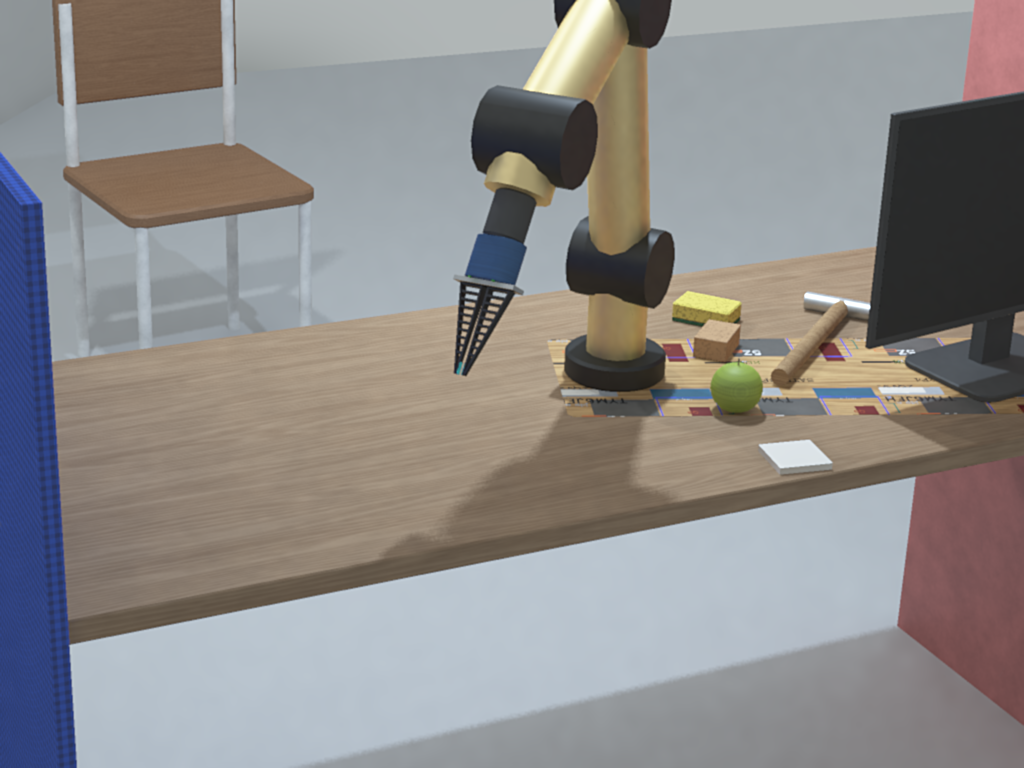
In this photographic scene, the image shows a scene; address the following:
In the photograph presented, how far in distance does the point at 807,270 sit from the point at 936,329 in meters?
0.48

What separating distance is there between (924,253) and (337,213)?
10.587 ft

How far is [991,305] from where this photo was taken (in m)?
2.73

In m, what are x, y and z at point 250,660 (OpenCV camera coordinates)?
(-0.447, 0.473, 3.435)

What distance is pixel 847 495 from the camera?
13.459ft

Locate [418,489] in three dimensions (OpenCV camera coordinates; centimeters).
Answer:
(-11.1, 12.5, 238.2)

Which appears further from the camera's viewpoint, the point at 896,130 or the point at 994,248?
the point at 994,248

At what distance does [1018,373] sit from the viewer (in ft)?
9.02

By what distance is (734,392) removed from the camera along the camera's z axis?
2.58 metres

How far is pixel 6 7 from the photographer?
630.5 centimetres

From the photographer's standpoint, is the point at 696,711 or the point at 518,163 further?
the point at 696,711

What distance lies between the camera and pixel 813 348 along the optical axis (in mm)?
2793

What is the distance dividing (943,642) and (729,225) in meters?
2.36

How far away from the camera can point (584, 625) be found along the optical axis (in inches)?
141.01

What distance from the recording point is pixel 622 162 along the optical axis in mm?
2541

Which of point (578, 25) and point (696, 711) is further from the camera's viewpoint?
point (696, 711)

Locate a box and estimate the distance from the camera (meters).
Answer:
(716, 340), 2.770 meters

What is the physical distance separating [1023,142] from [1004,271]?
0.591 ft

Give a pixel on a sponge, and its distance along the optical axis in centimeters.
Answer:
(705,309), 288.6 centimeters
